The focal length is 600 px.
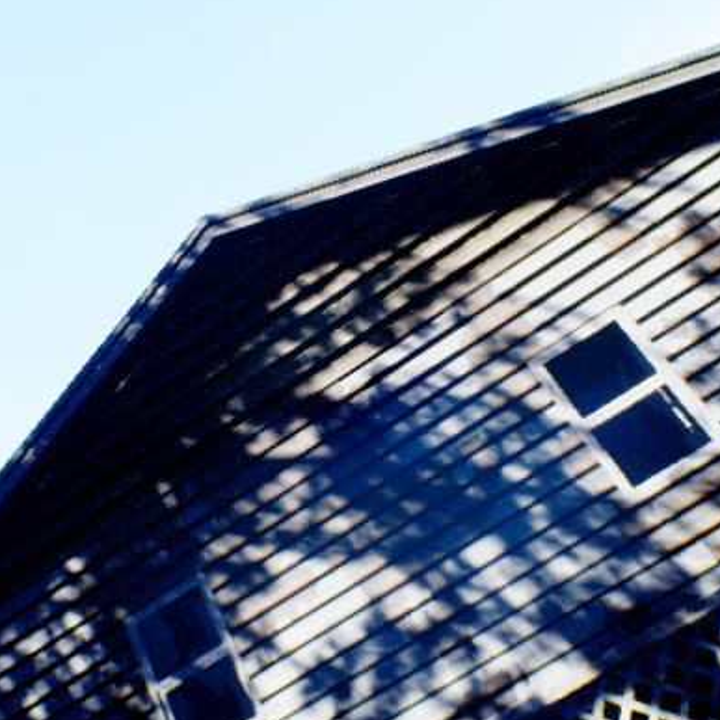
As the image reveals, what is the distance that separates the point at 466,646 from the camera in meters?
5.38

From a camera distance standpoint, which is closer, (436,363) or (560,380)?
(436,363)

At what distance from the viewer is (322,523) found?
6.00m

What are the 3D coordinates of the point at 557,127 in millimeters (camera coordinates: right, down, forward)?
(1945, -2295, 5971)

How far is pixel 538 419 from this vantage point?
226 inches

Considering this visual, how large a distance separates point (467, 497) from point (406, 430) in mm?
890

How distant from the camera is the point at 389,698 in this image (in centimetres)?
543

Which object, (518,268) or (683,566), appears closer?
(683,566)

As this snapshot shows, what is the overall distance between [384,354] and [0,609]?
17.2ft

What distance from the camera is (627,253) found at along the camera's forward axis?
19.5ft

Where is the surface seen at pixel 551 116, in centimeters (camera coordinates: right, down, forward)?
(188, -239, 595)

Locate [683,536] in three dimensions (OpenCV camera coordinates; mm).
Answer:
(2812, 1542, 5178)

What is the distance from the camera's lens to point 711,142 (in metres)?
6.01

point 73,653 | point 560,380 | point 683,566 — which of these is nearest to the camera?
point 683,566

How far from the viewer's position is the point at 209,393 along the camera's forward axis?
6715mm

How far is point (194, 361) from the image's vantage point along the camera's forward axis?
22.5 feet

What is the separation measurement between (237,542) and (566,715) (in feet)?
11.4

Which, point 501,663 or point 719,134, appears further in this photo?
point 719,134

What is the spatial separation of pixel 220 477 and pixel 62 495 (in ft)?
6.65

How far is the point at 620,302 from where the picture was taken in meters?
5.83

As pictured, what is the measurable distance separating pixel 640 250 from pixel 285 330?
12.3ft

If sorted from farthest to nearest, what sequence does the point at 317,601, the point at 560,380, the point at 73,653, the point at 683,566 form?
the point at 560,380, the point at 73,653, the point at 317,601, the point at 683,566

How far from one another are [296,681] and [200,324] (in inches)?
156
